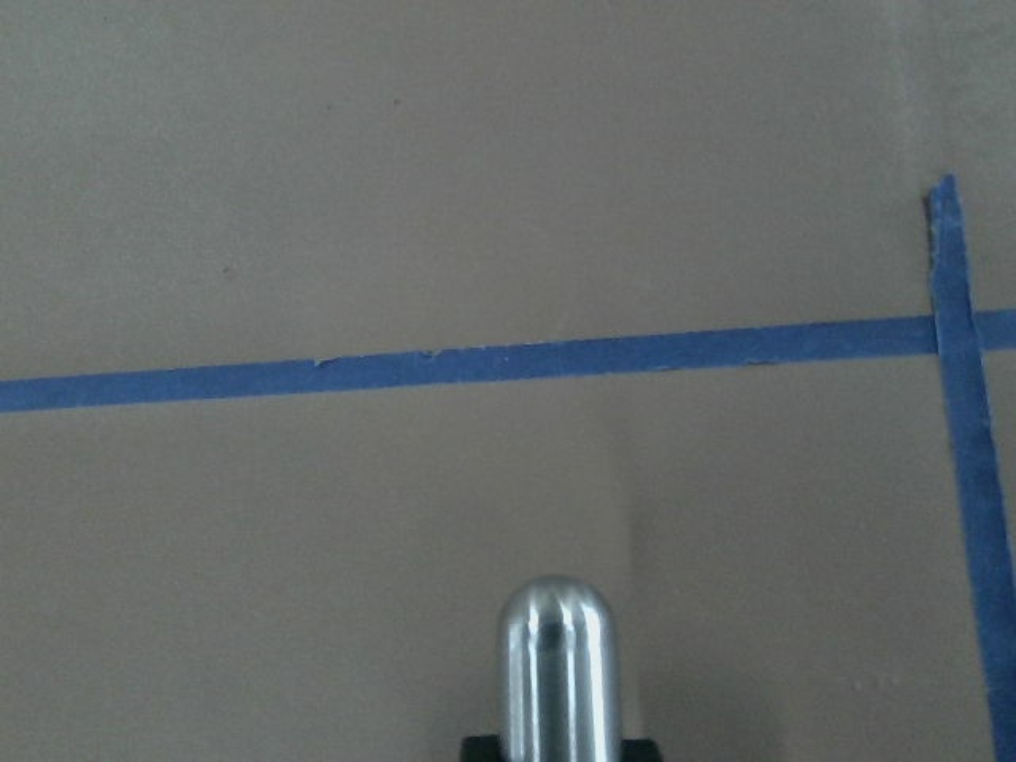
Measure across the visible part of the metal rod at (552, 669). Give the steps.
Physical size ≈ 2.4 cm
Edges: (502, 669), (616, 669)
Size in pixels = 616 − 502 = 114 px
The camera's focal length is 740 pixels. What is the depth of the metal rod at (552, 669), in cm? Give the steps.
Depth = focal length × physical size / size in pixels = 740 × 2.4 / 114 = 15.6 cm
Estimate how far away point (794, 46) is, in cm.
20.2
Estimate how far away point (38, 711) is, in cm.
20.8
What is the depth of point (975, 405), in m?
0.180
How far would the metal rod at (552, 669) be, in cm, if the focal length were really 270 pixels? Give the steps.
Depth = focal length × physical size / size in pixels = 270 × 2.4 / 114 = 5.7 cm
